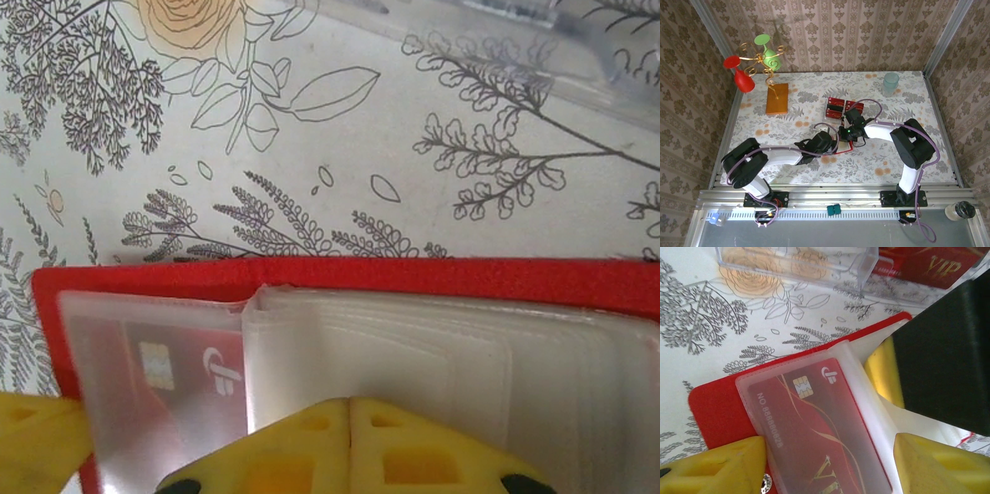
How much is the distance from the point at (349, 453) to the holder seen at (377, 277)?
3.3cm.
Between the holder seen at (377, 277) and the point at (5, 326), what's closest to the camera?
The holder seen at (377, 277).
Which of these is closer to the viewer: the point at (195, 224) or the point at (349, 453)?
The point at (349, 453).
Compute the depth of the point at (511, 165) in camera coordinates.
7.6cm.
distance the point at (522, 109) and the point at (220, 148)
6.7cm.
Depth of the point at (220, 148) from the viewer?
11.1cm.
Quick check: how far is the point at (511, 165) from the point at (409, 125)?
1.9cm.
